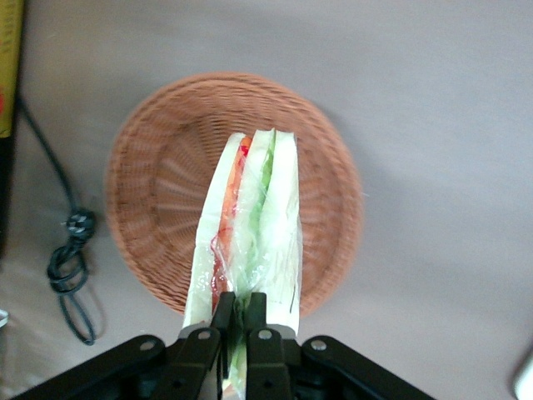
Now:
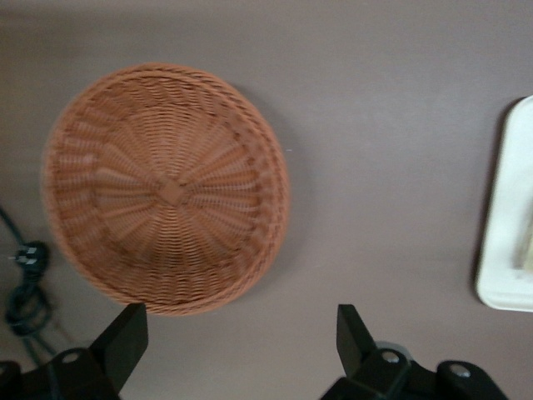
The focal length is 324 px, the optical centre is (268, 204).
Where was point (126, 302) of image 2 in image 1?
[160, 299]
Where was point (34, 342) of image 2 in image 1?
[68, 301]
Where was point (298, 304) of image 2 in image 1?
hidden
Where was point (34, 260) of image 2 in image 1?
[82, 229]
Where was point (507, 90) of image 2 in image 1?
out of view
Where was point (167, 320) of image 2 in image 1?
hidden
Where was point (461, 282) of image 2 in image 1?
[501, 373]
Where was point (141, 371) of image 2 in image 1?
hidden
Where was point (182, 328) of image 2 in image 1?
hidden
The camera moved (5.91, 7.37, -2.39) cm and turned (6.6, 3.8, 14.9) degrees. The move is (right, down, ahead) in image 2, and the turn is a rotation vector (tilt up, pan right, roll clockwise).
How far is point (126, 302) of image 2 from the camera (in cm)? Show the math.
Match in image 1: (160, 299)
Lens distortion: small
Corrected for the turn = (160, 299) rotated by (-6.6, -3.8, -14.9) degrees = (165, 373)
Parallax in y = 373 − 302 = 71 px
Pixels from centre = 373 − 204 = 169 px
Depth = (focal length × move down − pixels from centre × move ahead) ÷ parallax = (324 × 7.37 − 169 × (-2.39)) ÷ 71 = (2387.88 − (-403.91)) ÷ 71 = 2791.79 ÷ 71 = 39.3 cm
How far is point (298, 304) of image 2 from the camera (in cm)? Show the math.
Match in image 1: hidden, so can't triangulate
Depth by eye ≈ 44.0 cm
